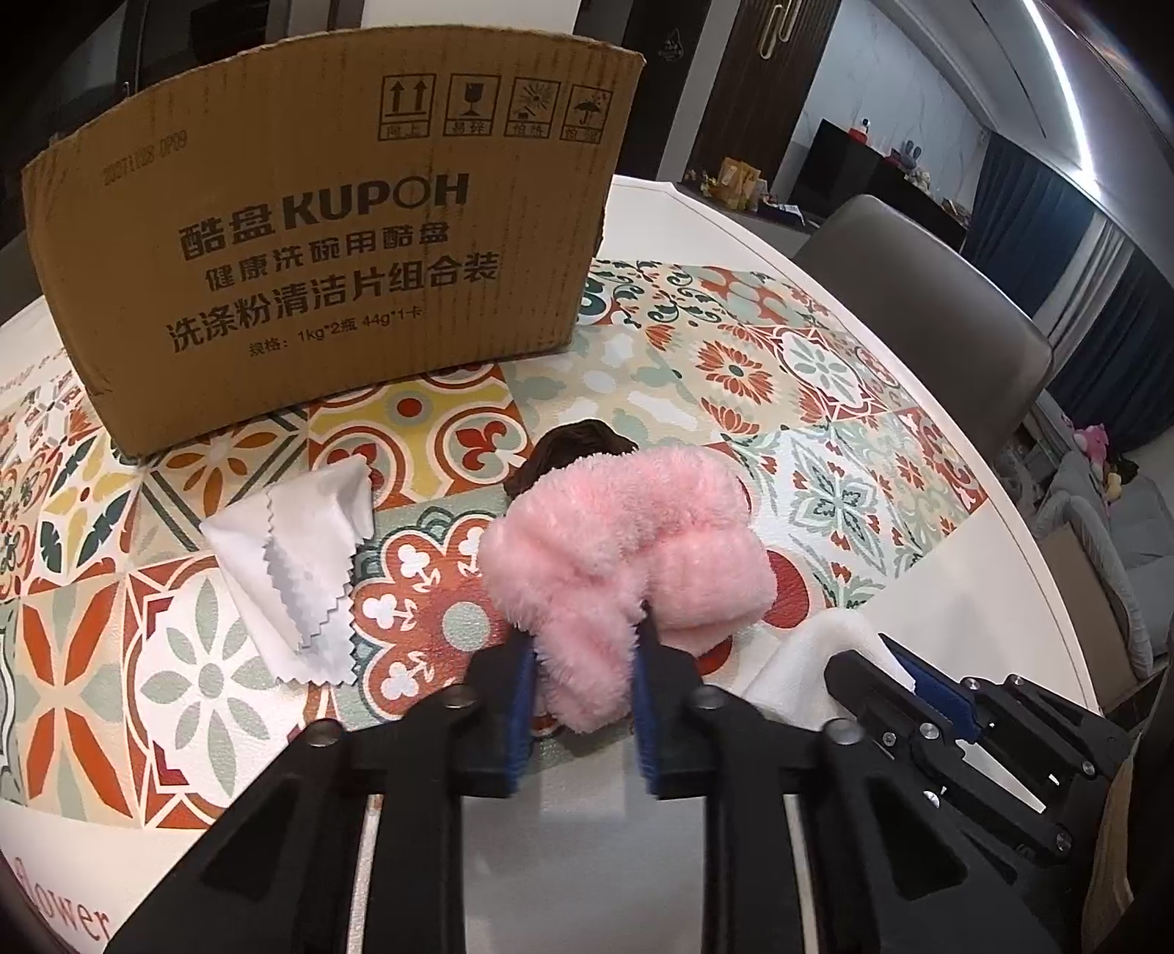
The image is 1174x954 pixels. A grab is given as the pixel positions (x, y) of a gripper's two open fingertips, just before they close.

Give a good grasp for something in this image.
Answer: [[206, 597], [395, 518]]

